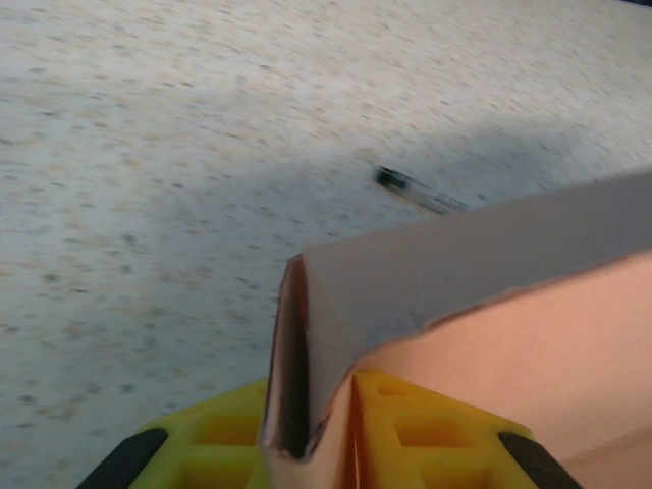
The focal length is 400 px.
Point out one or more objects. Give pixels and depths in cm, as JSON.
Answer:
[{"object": "thin pen", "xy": [418, 192], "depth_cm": 19.3}]

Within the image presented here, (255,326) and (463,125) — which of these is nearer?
(255,326)

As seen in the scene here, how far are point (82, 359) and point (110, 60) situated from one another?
5.39 inches

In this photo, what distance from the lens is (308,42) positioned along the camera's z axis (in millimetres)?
232

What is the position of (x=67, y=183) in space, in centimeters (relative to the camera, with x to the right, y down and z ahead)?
(-9.7, -2.2, 14.7)

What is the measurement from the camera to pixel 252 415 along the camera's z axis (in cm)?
7.0

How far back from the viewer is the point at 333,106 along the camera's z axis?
21.1cm

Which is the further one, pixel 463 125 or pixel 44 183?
pixel 463 125

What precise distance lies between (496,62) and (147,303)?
284 mm

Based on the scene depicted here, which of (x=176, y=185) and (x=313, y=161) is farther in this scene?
(x=313, y=161)

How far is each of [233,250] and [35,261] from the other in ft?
0.215

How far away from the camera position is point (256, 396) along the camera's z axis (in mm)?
75

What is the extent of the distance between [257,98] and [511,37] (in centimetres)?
23.6

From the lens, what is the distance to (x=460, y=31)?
0.294 meters

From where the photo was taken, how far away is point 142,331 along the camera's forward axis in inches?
5.12

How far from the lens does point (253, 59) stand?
0.691ft

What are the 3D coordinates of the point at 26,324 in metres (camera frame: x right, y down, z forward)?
(-0.092, 0.025, 0.121)

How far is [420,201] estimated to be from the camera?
193 millimetres
